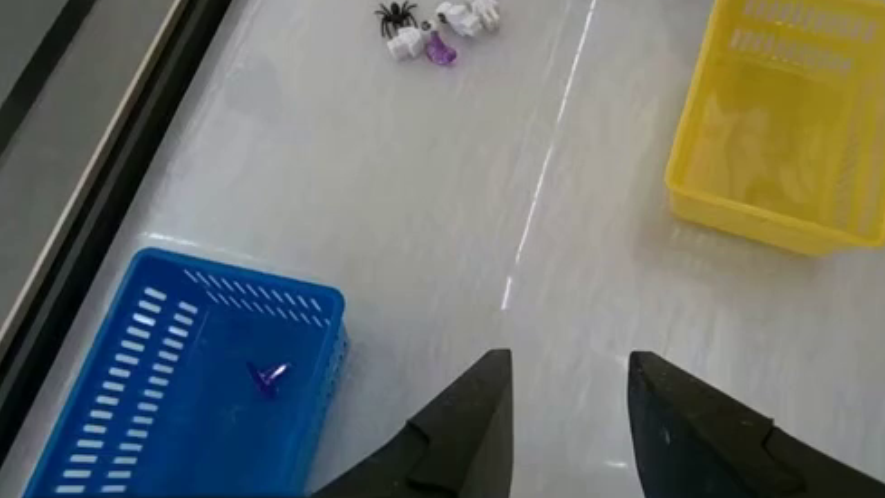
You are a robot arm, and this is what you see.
forward TCP travel left to the black toy spider at (x=395, y=15): 0.34 m
the black toy spider at (x=395, y=15) left or right of hand: left
sideways offset of the blue basket at (x=174, y=428) from fingertips: 0.20 m left
the yellow basket at (x=786, y=165) L-R distance from jaws: 0.15 m right
